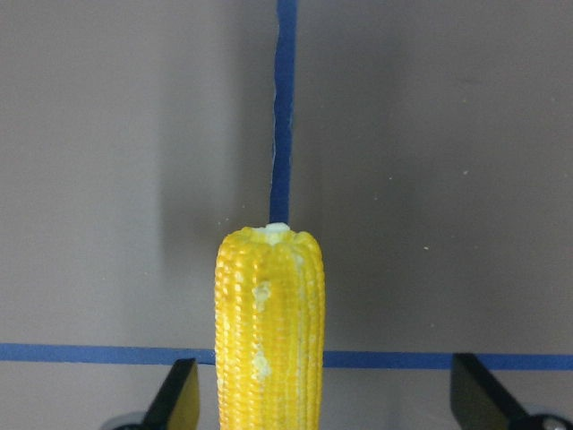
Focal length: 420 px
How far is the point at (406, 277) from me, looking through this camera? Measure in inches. The estimated depth of the point at (406, 277) from the camera is 9.0 in.
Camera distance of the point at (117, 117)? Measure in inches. The distance between the camera and the point at (117, 117) comes out to 8.2 in.
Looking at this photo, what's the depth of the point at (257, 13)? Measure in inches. From the lens, the point at (257, 13) is about 8.0 in away.
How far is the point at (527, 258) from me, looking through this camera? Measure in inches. The point at (527, 258) appears at a camera distance of 9.0 in.
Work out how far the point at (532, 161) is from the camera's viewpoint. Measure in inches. Relative to the camera, the point at (532, 161) sits at a depth of 8.7 in.
